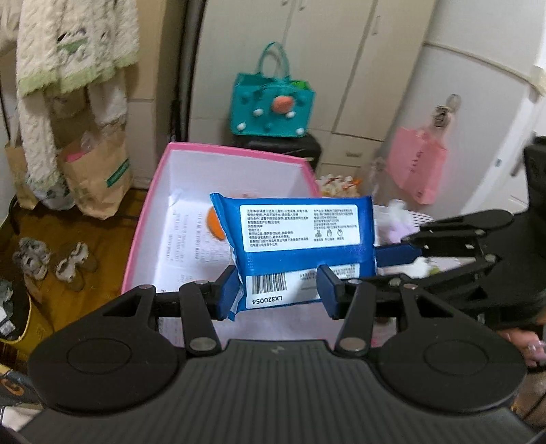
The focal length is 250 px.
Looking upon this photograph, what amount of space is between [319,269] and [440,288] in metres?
0.071

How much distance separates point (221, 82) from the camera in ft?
3.026

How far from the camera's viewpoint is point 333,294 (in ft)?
0.376

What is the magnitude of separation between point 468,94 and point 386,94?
44.7cm

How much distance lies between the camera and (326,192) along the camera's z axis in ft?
4.427

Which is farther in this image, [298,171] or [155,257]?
[298,171]

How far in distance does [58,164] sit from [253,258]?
41.36 inches

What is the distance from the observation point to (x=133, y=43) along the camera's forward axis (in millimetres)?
691

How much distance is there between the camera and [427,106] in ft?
3.296

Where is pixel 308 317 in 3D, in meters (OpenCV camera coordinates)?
(0.041, 0.133, 0.300)

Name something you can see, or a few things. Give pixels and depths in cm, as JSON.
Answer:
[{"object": "blue wipes pack", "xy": [300, 239], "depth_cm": 16.9}, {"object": "pink box", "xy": [144, 236], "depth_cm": 22.8}, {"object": "teal felt bag", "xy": [273, 101], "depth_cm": 82.6}]

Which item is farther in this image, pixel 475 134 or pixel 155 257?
pixel 475 134

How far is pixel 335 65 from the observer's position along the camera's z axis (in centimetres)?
96.9

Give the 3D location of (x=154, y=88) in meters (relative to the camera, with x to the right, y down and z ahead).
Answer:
(-0.545, -0.547, 0.958)

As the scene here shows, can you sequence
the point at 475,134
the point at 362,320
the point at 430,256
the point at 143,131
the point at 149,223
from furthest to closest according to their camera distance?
the point at 143,131 → the point at 475,134 → the point at 149,223 → the point at 430,256 → the point at 362,320

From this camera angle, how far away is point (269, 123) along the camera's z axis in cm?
91.0

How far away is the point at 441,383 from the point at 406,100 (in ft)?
4.709

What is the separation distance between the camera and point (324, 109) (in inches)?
43.91
